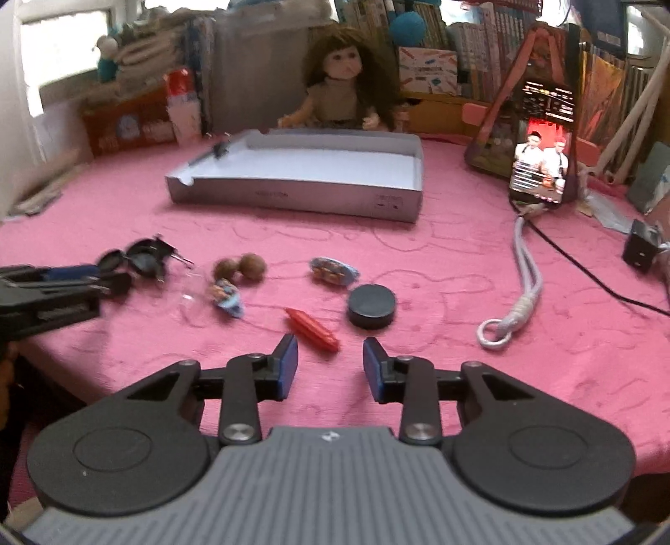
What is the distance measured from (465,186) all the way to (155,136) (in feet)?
2.37

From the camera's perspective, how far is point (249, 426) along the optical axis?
0.06 meters

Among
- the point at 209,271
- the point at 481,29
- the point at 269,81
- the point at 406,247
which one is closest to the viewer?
the point at 209,271

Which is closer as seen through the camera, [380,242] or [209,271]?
[209,271]

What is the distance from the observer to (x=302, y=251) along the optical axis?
10.59 inches

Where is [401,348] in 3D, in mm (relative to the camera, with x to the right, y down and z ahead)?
(43, 50, 186)

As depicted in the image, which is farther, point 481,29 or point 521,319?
point 481,29

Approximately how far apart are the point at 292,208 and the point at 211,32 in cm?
56.0

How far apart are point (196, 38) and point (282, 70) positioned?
231 mm

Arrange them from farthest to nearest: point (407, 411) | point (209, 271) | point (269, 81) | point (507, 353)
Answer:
point (269, 81) > point (209, 271) > point (507, 353) > point (407, 411)

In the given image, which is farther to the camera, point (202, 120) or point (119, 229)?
point (202, 120)

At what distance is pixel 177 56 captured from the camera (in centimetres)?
52.8

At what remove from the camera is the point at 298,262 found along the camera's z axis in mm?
258

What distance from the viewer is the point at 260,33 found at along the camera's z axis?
20.62 inches

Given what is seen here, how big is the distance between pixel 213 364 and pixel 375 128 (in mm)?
459

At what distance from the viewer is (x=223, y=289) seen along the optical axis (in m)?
0.21

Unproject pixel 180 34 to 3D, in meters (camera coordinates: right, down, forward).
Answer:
(-0.352, -0.539, 0.505)

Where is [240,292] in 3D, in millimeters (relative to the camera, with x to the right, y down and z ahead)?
(-69, 19, 229)

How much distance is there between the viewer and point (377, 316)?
7.55 inches

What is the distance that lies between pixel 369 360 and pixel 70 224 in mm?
476

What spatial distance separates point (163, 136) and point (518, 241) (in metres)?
0.78

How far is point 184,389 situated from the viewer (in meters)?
0.07

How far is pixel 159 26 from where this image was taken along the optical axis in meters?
0.47
